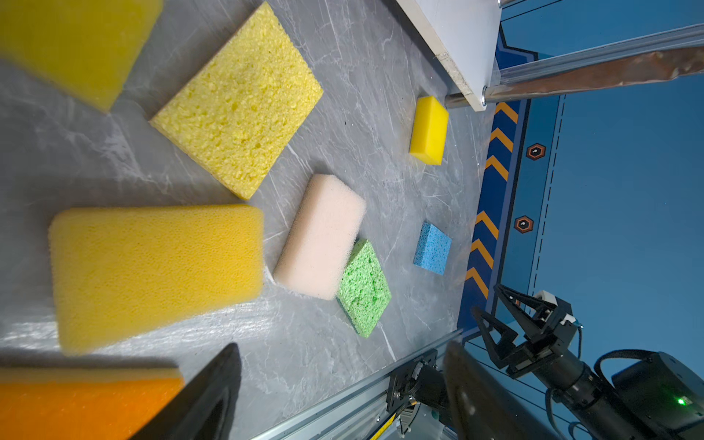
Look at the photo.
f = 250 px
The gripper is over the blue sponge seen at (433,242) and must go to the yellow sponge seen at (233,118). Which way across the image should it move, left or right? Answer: left
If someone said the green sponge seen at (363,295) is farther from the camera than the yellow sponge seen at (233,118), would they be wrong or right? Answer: right
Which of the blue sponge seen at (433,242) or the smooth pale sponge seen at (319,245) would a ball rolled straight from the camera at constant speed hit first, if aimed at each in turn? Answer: the smooth pale sponge
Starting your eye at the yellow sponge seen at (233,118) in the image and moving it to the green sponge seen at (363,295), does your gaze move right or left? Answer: right
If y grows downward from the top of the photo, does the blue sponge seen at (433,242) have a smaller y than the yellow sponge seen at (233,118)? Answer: no
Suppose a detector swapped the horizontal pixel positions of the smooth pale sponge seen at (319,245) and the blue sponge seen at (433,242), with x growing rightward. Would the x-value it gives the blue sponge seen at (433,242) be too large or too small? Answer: too small
